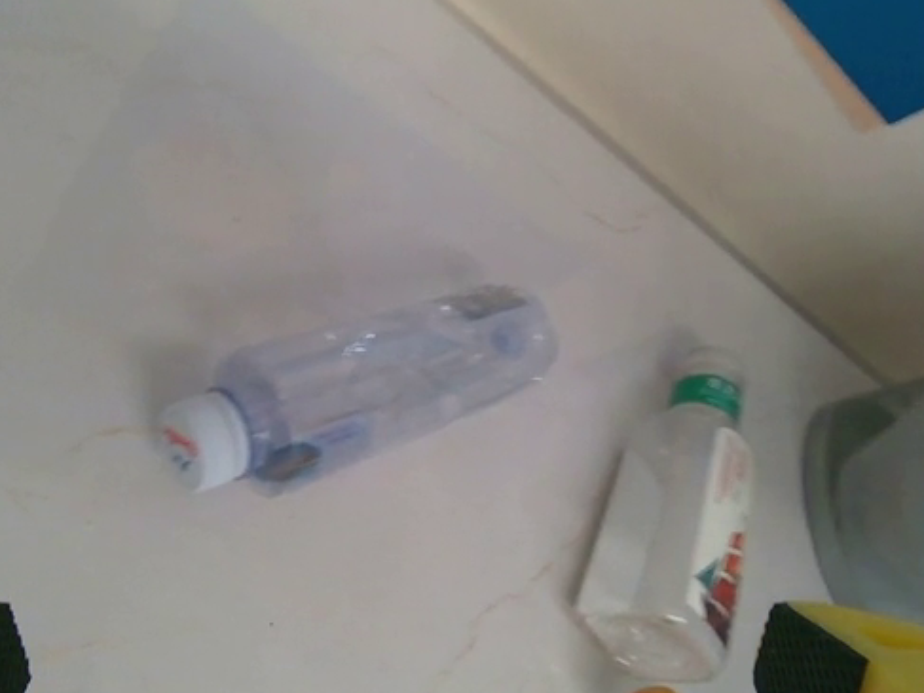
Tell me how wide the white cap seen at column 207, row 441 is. 28 mm
